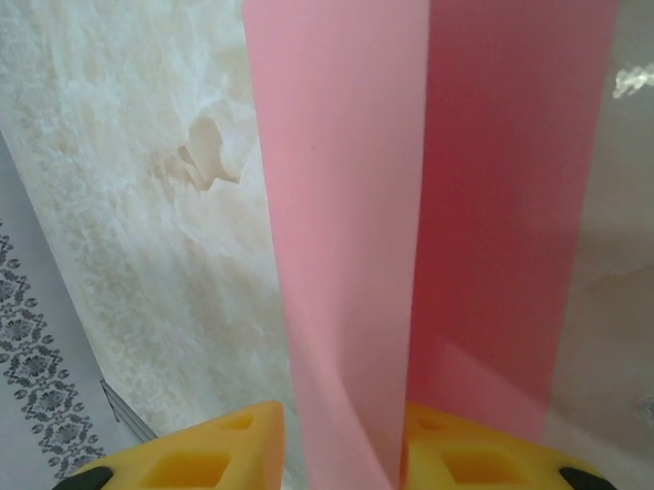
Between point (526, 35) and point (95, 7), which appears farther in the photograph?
point (95, 7)

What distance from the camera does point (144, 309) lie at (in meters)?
0.320

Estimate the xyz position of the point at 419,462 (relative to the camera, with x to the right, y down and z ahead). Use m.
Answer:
(0.014, 0.033, 0.064)

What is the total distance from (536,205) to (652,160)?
0.061 ft

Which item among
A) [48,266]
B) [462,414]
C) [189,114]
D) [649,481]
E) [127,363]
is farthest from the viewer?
[48,266]

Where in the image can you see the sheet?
(345,208)

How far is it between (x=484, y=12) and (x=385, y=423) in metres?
0.077

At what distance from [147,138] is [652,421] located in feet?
0.695

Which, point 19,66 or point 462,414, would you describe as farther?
point 19,66

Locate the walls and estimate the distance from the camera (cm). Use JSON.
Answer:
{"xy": [24, 364], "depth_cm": 60.3}

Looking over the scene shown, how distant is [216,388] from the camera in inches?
10.23

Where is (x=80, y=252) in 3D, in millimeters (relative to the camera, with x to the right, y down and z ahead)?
(-240, 8, 424)

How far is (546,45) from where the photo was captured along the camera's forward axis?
0.070m

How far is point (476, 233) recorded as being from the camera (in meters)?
0.089

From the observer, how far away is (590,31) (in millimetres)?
66

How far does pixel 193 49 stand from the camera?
15.2cm

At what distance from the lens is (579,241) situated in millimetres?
78

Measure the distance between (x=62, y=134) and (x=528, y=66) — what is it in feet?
1.121

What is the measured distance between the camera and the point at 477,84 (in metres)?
0.079
